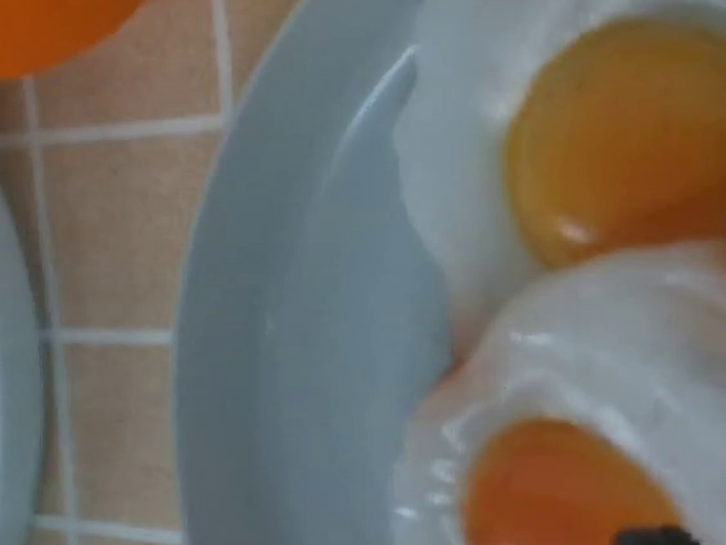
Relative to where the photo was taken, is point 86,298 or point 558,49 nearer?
point 558,49

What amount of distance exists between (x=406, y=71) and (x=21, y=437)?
4.27 inches

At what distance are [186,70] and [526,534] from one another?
0.105 meters

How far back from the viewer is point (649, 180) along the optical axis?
16.0 centimetres

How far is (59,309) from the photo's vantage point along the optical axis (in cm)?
23.8

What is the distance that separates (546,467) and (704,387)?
2.7 cm

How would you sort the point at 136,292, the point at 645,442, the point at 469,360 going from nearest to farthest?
the point at 645,442, the point at 469,360, the point at 136,292

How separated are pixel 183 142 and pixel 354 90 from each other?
0.047m

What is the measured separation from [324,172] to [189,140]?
0.126 feet

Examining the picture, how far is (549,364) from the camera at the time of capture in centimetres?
16.3

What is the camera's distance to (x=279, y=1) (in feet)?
0.670

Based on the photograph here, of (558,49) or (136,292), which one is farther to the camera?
(136,292)

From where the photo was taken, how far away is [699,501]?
0.153m

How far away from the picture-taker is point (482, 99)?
17.4 cm

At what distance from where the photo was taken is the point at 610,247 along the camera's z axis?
0.164 m

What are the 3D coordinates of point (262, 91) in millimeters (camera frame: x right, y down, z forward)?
(-15, -28, 182)

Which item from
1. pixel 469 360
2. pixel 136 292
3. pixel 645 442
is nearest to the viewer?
pixel 645 442

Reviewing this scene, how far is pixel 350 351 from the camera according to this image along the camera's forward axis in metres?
0.195

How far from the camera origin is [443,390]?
0.182m

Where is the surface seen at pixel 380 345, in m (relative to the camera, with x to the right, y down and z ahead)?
(0.003, 0.012, 0.193)

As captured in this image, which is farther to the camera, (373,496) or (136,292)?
(136,292)

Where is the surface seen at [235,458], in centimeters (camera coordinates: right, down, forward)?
(-2.2, 3.2, 19.9)

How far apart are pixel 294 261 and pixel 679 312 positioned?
6.9cm
